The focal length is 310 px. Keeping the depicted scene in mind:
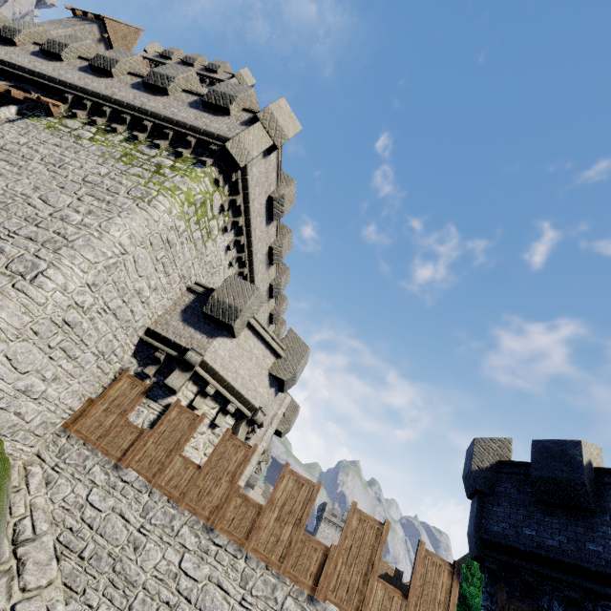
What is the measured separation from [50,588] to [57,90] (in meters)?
16.6

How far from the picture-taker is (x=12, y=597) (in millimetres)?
6551

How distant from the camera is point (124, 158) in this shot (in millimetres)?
10344

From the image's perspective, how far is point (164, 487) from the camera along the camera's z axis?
26.9 feet

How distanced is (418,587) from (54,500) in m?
9.39

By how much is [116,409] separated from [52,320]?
347 cm

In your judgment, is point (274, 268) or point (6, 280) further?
point (274, 268)

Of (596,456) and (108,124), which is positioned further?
(108,124)

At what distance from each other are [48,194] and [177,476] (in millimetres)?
8849

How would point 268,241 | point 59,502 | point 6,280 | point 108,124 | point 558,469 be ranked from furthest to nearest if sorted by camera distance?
point 268,241 → point 108,124 → point 558,469 → point 59,502 → point 6,280

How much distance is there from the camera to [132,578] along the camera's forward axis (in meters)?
7.11

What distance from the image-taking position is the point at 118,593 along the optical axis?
22.7 feet

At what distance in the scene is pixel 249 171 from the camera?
11.7 m

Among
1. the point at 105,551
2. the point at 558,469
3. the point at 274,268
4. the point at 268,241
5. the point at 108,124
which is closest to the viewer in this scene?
the point at 105,551

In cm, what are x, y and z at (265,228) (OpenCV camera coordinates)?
(-195, -378, 1501)

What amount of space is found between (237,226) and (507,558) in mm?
14581

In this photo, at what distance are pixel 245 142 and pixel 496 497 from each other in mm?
14832

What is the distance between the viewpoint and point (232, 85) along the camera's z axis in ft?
41.0

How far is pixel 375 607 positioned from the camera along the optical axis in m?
7.15

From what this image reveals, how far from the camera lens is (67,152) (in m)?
10.2

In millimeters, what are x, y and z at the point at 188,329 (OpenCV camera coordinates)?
(-4109, 855, 10734)

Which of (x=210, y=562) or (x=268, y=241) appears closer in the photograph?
(x=210, y=562)

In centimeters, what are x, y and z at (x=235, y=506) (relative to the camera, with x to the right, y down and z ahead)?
(-186, 533, 810)
